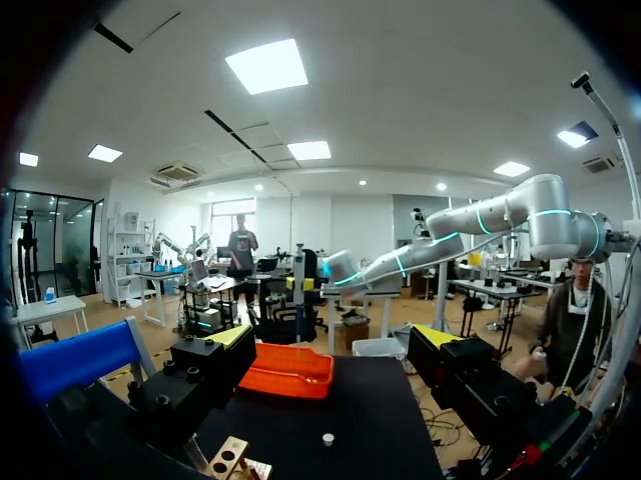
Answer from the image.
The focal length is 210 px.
> Along the viewing direction, how far away is pixel (432,315)? A rough figure will do. Tell me briefly.
3.2 m from the camera.
> Tell me how far into the scene pixel (181,170) sits, measured from the camera. A rough figure will do. Tell me briefly.
It's 3.0 m away.
> What's the camera's distance to pixel (225,305)? A rough figure will do. Tell me briefly.
2.5 m.
> What is the Euclidean distance between pixel (373,142) and pixel (425,291)? A rough figure will do. Tell me briefly.
Looks like 3.5 m.
> Which of pixel (216,301) and pixel (272,177) is at the greater distance from the camera? Tell me briefly.
Pixel (272,177) is farther.
> Camera distance of pixel (425,291)? A rough figure will do. Tell me briefly.
Roughly 4.5 m.
> Range to pixel (373,142)? A rough figure will do. Tell me briefly.
It's roughly 2.7 m from the lens.
